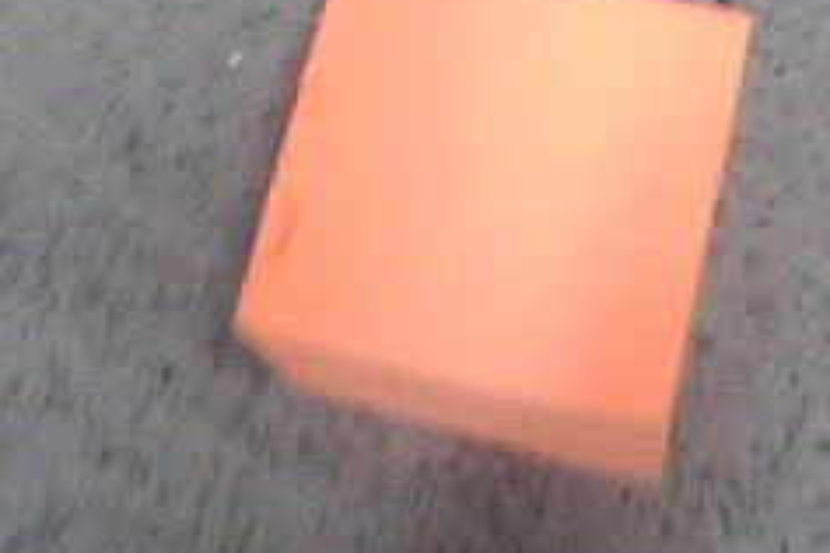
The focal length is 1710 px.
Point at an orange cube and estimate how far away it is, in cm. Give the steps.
Position in the image: (506, 201)
Opposite edges: (279, 157), (704, 249)
Size in pixels = sqrt((704 - 279)^2 + (249 - 157)^2) = 435 px
True size ≈ 6.1 cm
Distance from the camera = focal length * true size / size in pixels = 1710 * 6.1 / 435 = 24.0 cm
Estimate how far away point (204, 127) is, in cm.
31.9
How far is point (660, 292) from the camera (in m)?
0.232
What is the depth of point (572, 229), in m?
0.237
